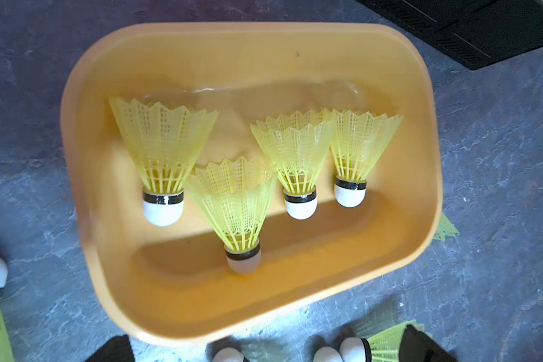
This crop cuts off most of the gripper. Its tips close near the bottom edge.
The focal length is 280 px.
planar TCP move to the shuttlecock at (163, 133) ... Left: 0.059 m; up: 0.042 m.
remaining stroke from the fingertips to the shuttlecock at (163, 133) ... 0.095 m.
